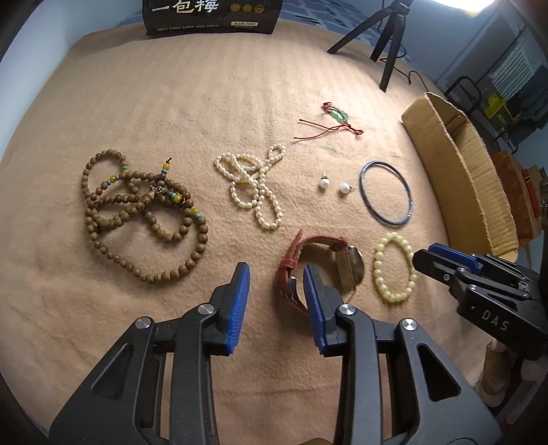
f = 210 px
Estimate depth: pixel x=397, y=245. Use inches.
It's roughly 6.8 inches from the lens.

between pixel x=222, y=45 and pixel x=198, y=288 which is further from camera
Pixel x=222, y=45 lies farther out.

Guess how far pixel x=365, y=134 is from the lens. Use inches.
Roughly 8.5 inches.

Find the distance between pixel x=124, y=285 and the camera. Use inches.
It's roughly 4.6 inches from the lens.

Camera distance of pixel x=355, y=147, in inches?
I'd estimate 8.0 inches.

What's the distance between pixel x=222, y=45 and pixel x=365, y=134, in inches?
It comes to 9.6 inches.

Depth estimate for pixel x=308, y=155, please. Use inches.
That's 7.3 inches.

